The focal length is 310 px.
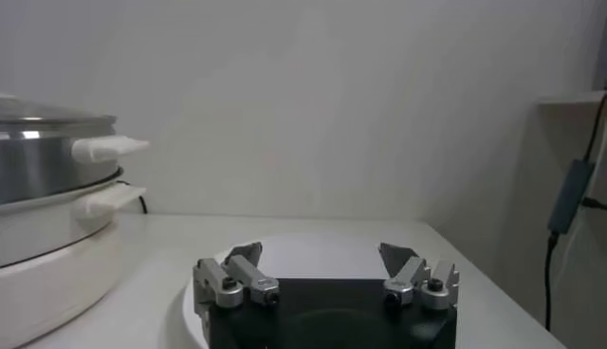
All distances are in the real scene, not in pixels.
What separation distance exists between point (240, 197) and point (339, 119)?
27.6cm

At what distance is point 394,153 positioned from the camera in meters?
0.681

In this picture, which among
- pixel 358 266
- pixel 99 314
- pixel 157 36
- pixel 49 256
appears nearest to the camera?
pixel 49 256

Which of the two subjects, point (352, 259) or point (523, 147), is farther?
point (523, 147)

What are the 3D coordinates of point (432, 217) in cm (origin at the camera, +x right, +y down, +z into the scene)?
(29.2, 9.6, 71.7)

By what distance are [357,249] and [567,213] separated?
0.362 m

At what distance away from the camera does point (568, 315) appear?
0.712m

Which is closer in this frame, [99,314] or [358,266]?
[99,314]

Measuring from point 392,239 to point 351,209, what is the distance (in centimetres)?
13.2

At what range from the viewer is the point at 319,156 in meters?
0.677

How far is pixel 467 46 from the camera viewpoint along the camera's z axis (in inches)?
25.07

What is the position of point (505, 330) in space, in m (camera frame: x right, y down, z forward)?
(0.226, 0.175, 0.350)

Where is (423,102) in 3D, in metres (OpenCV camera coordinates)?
(0.248, -0.155, 0.660)

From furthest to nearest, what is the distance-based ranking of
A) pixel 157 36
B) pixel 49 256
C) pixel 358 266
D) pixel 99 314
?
pixel 157 36, pixel 358 266, pixel 99 314, pixel 49 256

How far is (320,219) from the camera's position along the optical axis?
69.8 cm

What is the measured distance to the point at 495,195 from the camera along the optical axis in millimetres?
711

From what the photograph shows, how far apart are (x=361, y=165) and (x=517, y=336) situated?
413 mm

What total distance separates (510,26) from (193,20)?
644 millimetres

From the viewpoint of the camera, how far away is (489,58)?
2.112ft

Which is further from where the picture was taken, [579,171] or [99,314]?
[579,171]

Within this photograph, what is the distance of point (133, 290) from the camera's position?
404mm

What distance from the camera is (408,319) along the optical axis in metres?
0.129

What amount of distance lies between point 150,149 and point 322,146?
372 millimetres
